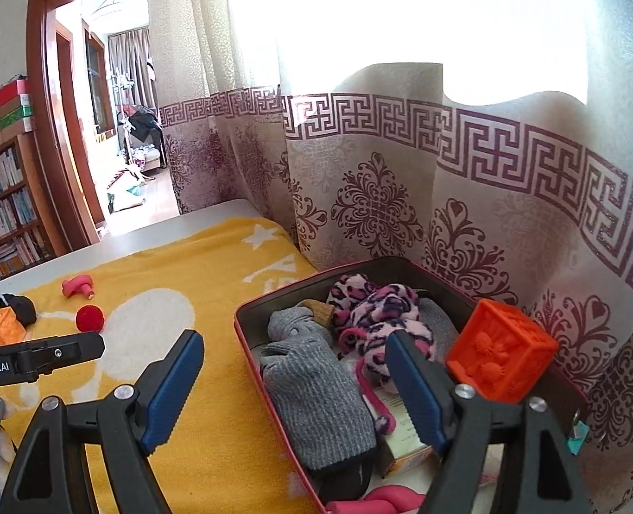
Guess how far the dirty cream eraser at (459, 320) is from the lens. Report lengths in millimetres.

I can't find the dirty cream eraser in this picture.

